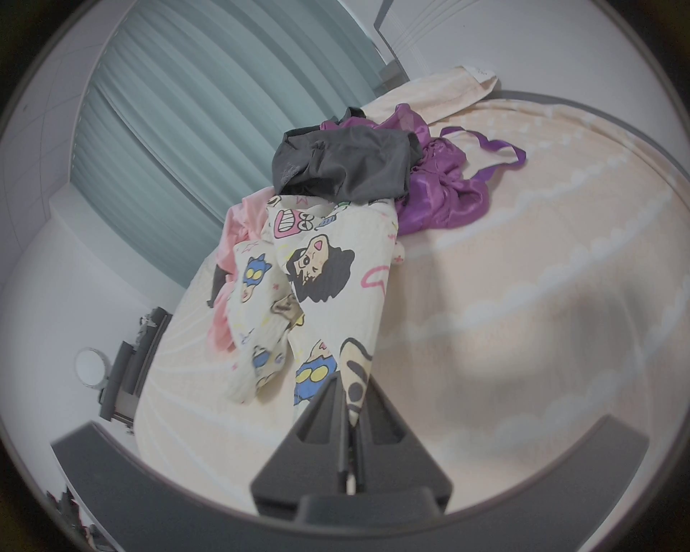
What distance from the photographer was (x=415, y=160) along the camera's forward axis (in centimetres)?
18.4

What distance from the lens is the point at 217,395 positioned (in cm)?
21.0

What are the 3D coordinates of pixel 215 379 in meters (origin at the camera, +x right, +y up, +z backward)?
(-0.204, -0.164, -0.236)

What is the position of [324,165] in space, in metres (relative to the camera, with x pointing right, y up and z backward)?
(-0.022, 0.122, -0.184)

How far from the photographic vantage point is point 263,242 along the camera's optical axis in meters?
0.235

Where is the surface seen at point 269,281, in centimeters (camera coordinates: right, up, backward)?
(-8.2, -0.6, -19.6)

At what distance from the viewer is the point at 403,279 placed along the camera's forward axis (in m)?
0.159

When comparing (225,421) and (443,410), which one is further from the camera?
(225,421)

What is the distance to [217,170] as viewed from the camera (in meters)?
1.157

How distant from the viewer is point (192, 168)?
1.110m

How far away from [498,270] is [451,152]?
184 millimetres

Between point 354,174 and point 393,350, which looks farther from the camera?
point 354,174

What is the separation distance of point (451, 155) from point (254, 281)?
29.0 centimetres

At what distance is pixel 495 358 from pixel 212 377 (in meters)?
0.368

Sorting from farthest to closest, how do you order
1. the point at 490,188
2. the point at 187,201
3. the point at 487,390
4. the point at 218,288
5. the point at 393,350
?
the point at 187,201, the point at 218,288, the point at 490,188, the point at 393,350, the point at 487,390

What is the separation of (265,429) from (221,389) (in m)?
0.127

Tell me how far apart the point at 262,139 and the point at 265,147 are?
0.189 feet

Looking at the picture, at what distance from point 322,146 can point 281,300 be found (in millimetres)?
190

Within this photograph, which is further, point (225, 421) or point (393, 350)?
point (225, 421)

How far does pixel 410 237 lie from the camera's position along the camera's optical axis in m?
0.185

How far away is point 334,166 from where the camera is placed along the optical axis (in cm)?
17.8

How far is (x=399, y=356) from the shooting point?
0.121 m

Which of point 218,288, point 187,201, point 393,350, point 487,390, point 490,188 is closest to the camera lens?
point 487,390
